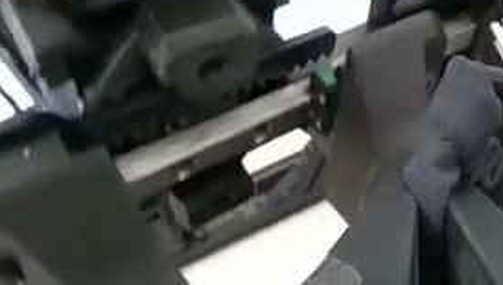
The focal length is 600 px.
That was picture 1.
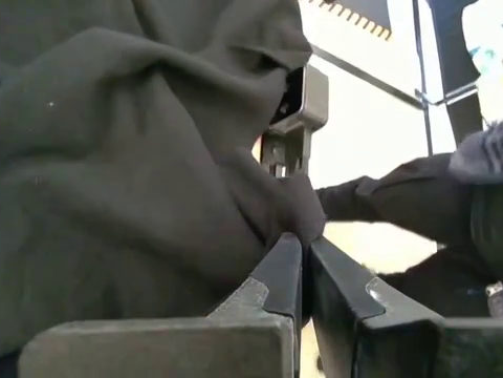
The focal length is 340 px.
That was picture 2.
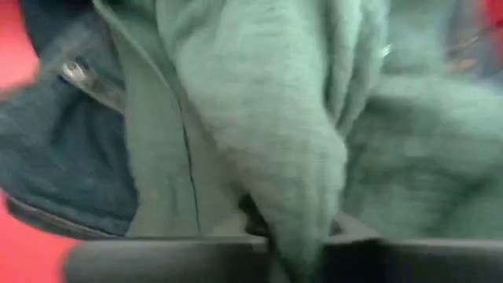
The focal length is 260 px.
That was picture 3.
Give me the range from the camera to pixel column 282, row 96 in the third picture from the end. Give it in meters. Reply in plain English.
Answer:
Approximately 0.174 meters.
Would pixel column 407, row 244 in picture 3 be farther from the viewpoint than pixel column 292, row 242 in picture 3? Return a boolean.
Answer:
false
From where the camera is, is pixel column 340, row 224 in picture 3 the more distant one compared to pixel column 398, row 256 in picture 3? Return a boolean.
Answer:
true
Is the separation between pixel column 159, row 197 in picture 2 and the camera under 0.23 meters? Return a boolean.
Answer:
true
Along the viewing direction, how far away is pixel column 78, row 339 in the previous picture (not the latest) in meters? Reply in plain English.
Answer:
0.036 meters.
